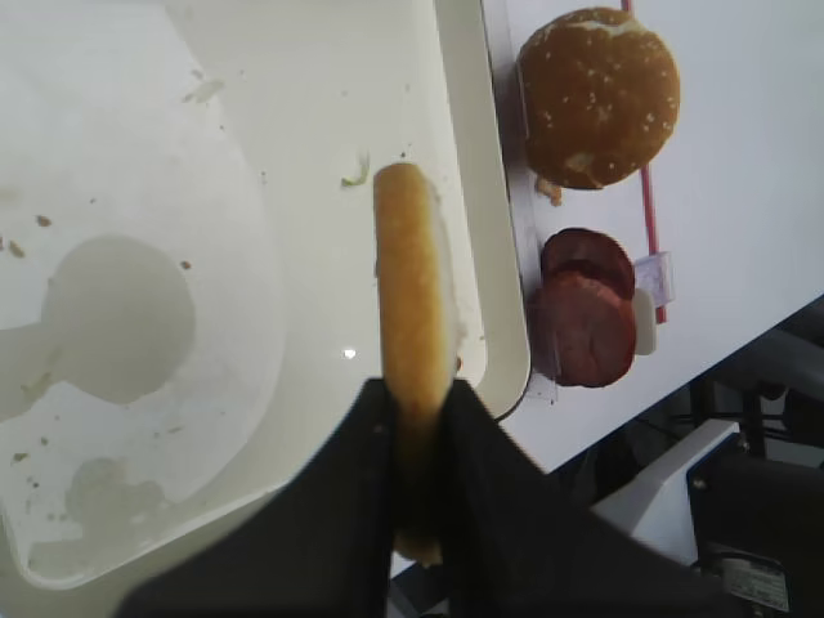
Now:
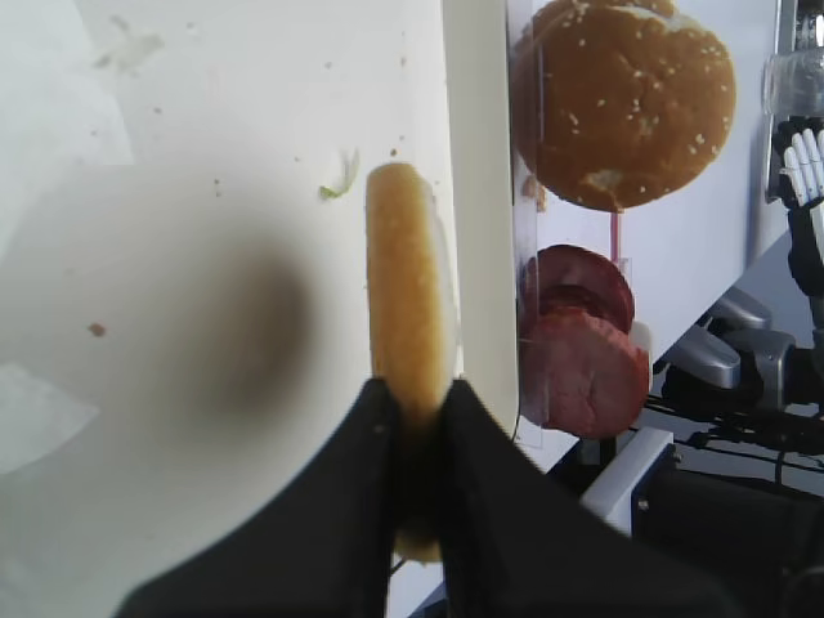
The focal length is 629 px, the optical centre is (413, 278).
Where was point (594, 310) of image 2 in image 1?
[590, 275]
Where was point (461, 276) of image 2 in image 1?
[475, 252]
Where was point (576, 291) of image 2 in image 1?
[581, 263]
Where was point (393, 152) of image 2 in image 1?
[402, 155]
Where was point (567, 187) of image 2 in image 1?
[553, 173]
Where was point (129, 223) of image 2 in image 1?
[204, 197]
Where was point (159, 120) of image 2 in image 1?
[222, 132]
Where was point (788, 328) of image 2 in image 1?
out of view
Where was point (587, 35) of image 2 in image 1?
[551, 49]
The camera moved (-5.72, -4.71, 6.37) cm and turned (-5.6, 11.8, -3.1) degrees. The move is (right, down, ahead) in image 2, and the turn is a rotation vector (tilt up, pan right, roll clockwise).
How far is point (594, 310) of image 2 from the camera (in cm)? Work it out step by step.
Same point in image 1: (590, 275)
Lens distortion: small
With the camera's turn undone = (590, 275) rotated by (5.6, -11.8, 3.1) degrees = (458, 220)
Parallax in x = 458 − 594 = -136 px
Pixels from centre = 458 − 413 = 45 px
Depth = (focal length × move right − pixels from centre × move ahead) / parallax = (629 × (-5.72) − 45 × 6.37) / (-136) = (-3597.88 − 286.65) / (-136) = -3884.53 / (-136) = 28.6 cm
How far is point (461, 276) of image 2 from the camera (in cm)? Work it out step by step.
Same point in image 1: (475, 252)
Lens distortion: small
With the camera's turn undone = (475, 252) rotated by (5.6, -11.8, 3.1) degrees = (348, 190)
Parallax in x = 348 − 461 = -113 px
Pixels from centre = 348 − 413 = -65 px
Depth = (focal length × move right − pixels from centre × move ahead) / parallax = (629 × (-5.72) − (-65) × 6.37) / (-113) = (-3597.88 − (-414.05)) / (-113) = -3183.83 / (-113) = 28.2 cm
